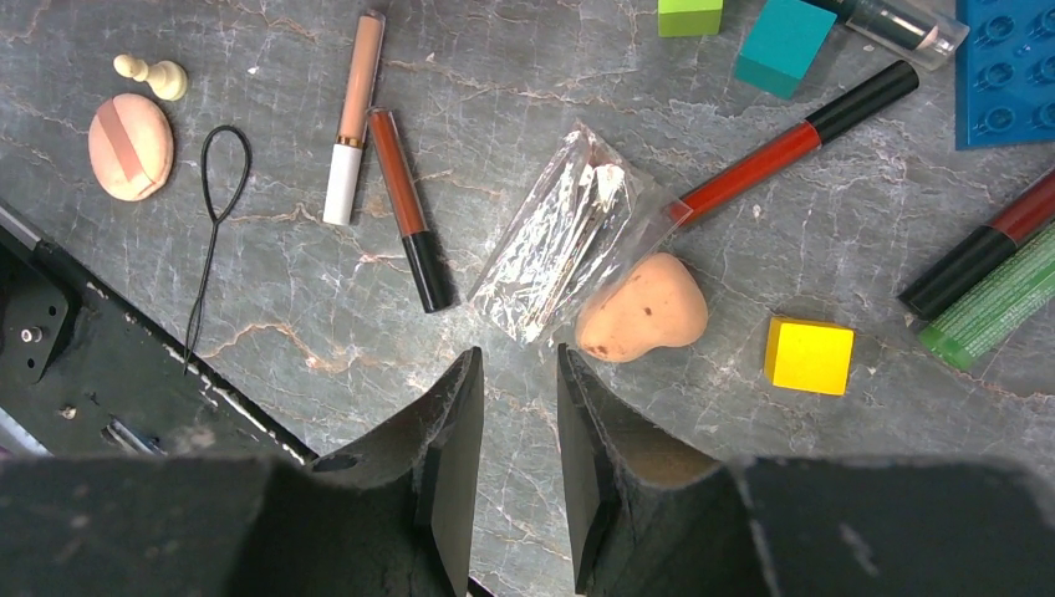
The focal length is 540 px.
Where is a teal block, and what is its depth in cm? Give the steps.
Pixel: (793, 25)
Endpoints: (752, 27), (812, 61)
Span in the image = sqrt((812 - 752)^2 + (61 - 27)^2) = 69 px
Physical span: about 2.5 cm
Distance = focal length * physical span / span in the image = 540 * 2.5 / 69 = 19.6 cm
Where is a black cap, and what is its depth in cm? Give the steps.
Pixel: (419, 243)
Endpoints: (416, 232), (441, 309)
Span in the image = sqrt((441 - 416)^2 + (309 - 232)^2) = 81 px
Physical span: about 3.9 cm
Distance = focal length * physical span / span in the image = 540 * 3.9 / 81 = 26.0 cm
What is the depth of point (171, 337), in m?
0.321
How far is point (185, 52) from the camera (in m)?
0.302
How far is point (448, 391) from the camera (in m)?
0.109
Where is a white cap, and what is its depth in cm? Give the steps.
Pixel: (346, 158)
Endpoints: (335, 224), (348, 146)
Span in the image = sqrt((348 - 335)^2 + (224 - 146)^2) = 79 px
Physical span: about 3.9 cm
Distance = focal length * physical span / span in the image = 540 * 3.9 / 79 = 26.7 cm
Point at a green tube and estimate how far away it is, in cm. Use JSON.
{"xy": [1013, 292], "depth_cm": 18.9}
